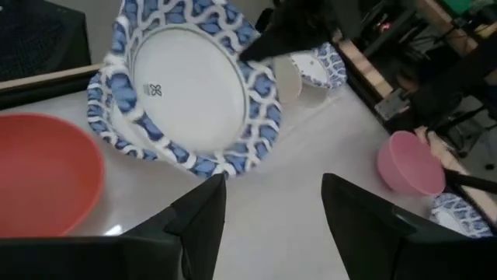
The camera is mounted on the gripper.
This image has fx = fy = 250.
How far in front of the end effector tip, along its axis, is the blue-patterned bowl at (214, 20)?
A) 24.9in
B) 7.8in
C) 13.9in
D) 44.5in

B) 7.8in

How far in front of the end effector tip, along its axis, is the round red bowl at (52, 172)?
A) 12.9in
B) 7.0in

B) 7.0in

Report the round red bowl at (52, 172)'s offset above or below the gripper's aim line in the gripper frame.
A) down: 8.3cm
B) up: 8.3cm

A) down: 8.3cm

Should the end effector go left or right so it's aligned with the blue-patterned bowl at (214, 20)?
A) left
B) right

A) left

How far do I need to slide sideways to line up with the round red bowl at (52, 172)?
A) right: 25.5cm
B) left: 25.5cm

B) left: 25.5cm

